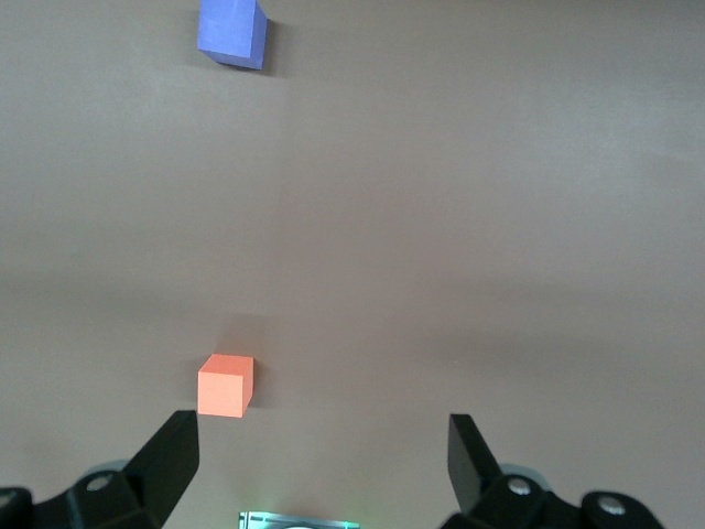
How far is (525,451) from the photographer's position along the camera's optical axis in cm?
65.0

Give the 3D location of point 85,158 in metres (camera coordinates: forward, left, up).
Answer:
(0.553, 0.353, 0.141)

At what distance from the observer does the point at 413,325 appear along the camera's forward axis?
604mm

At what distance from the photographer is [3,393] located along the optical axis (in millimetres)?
630

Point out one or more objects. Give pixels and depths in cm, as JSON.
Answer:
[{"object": "purple block", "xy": [231, 31], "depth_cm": 46.1}, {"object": "orange block", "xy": [225, 386], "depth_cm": 56.4}]

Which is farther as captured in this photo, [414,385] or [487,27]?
[414,385]

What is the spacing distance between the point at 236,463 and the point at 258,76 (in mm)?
561

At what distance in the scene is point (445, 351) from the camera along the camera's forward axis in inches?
24.13

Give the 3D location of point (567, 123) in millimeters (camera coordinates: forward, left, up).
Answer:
(542, -272, 182)

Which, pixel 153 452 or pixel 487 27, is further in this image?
pixel 487 27

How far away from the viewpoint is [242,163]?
1.819 ft

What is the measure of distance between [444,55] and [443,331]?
362mm

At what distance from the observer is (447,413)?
636mm

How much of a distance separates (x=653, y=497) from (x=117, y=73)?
38.99 inches

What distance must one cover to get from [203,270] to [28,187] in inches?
9.94

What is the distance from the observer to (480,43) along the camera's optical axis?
52.1 cm

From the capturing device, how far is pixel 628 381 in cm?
62.3

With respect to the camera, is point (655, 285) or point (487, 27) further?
point (655, 285)
